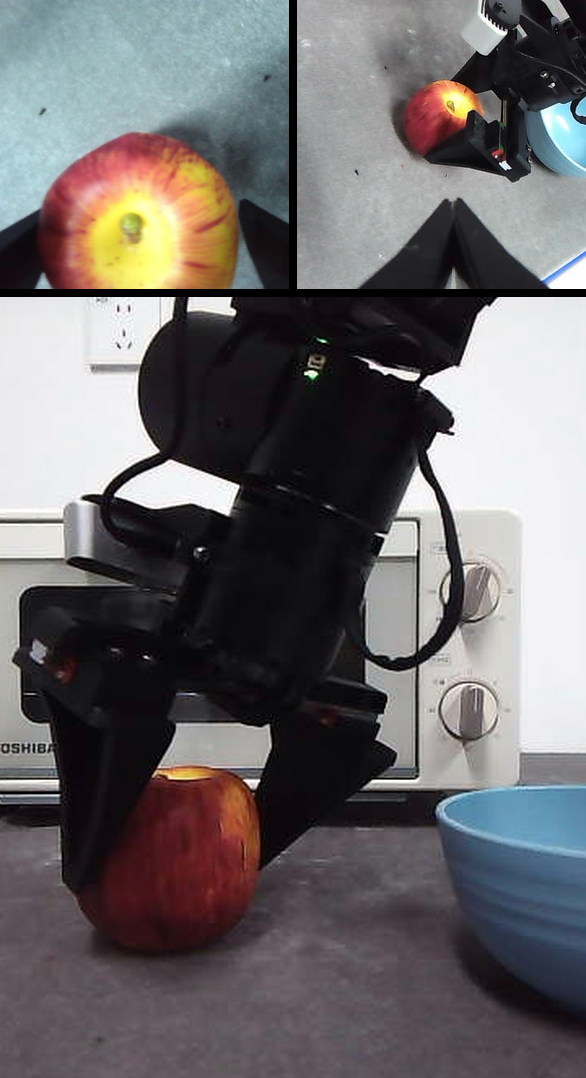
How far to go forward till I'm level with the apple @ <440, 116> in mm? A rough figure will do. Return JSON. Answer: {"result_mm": 192}
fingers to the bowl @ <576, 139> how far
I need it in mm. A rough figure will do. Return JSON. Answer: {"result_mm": 376}
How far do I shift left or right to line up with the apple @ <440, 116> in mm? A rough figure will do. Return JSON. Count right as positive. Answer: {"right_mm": -12}
